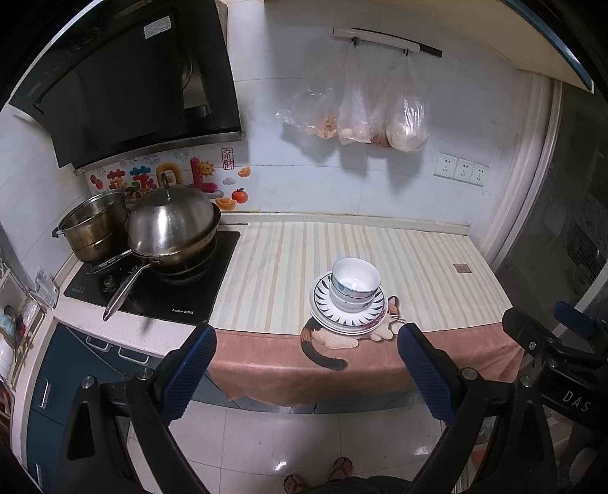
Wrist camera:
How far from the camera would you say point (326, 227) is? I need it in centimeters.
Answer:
90.2
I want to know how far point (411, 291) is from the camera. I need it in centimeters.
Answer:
67.1
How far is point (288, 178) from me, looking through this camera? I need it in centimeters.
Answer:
79.5
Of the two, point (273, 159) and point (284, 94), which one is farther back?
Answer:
point (273, 159)
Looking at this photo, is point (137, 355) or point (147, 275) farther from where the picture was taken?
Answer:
point (147, 275)
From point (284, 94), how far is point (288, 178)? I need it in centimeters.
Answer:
30.2
